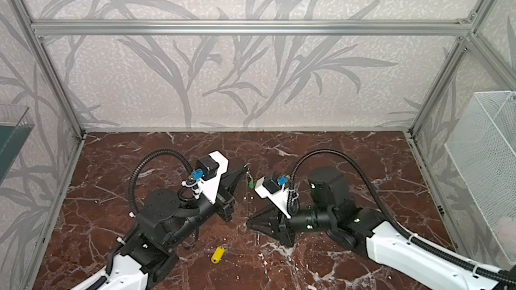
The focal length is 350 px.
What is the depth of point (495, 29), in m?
0.918
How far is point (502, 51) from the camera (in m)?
0.895
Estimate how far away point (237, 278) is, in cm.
90.7
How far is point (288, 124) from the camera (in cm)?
126.5
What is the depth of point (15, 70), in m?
0.932
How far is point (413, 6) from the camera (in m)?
0.953
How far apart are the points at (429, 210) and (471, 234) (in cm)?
12.6
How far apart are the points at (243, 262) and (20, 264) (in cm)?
59.9
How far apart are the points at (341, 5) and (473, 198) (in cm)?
58.5
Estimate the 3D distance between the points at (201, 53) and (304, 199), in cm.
58.0
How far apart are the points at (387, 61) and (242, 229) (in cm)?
67.3
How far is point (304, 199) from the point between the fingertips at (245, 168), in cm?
13.2
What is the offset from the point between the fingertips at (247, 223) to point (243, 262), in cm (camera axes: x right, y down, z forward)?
-0.4, 13.2, 16.4
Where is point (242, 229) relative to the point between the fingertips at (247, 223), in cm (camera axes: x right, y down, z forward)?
-0.3, 5.6, 22.8
